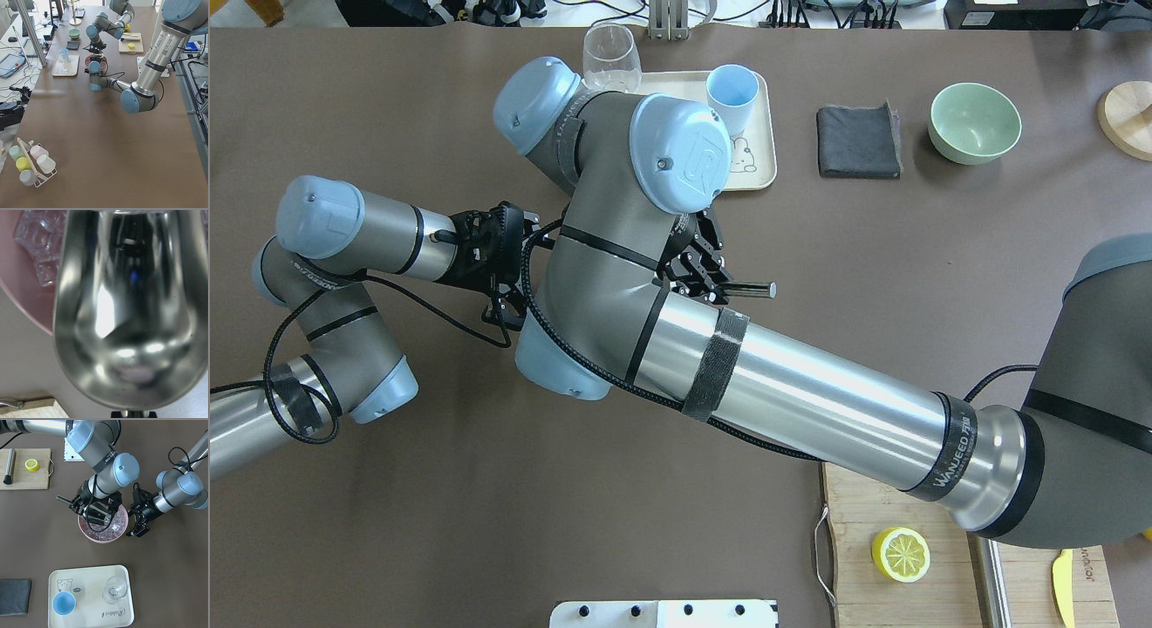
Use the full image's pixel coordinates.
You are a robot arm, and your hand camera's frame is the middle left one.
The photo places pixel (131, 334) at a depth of 13.5 cm.
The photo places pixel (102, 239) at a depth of 12.7 cm.
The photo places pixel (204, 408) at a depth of 36.5 cm.
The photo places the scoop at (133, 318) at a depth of 13.5 cm.
